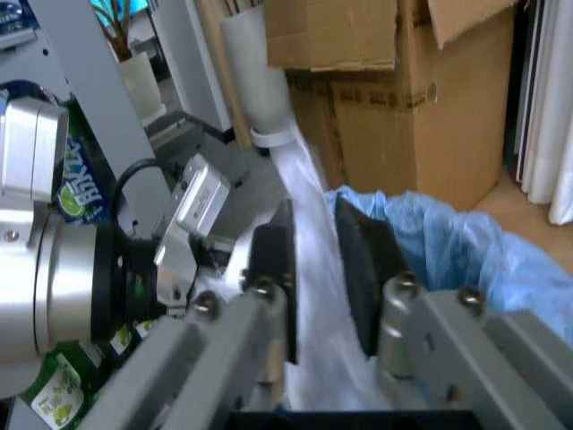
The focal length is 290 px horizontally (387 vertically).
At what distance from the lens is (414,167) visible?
651 mm

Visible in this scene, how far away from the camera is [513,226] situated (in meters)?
0.707

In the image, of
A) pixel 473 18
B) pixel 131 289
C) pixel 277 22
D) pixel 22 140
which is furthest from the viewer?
pixel 277 22

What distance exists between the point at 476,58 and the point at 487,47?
0.124 feet

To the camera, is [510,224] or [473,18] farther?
[510,224]

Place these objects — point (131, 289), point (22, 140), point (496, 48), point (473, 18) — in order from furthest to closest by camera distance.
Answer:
point (496, 48) → point (473, 18) → point (131, 289) → point (22, 140)

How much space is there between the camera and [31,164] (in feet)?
0.551

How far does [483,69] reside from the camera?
0.660m

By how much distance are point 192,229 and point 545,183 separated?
85.3 centimetres

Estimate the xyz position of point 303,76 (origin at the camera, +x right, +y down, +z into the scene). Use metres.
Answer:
(0.063, -0.327, 0.895)

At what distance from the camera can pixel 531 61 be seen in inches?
25.94

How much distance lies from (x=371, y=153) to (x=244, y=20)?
2.245 feet

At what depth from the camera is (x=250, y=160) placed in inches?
58.87

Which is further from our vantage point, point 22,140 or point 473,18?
point 473,18

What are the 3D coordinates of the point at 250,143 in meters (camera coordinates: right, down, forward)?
(-0.182, -0.302, 1.596)

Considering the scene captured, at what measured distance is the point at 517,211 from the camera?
2.417 feet

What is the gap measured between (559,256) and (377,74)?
1.628ft

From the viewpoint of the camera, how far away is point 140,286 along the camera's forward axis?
0.208 m

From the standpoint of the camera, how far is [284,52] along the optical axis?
854 mm

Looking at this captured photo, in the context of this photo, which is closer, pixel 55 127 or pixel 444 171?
pixel 55 127

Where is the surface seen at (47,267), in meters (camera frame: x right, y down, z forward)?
(-0.146, 0.024, 0.176)

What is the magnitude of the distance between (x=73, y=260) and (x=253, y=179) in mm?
1155

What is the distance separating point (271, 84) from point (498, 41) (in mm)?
805
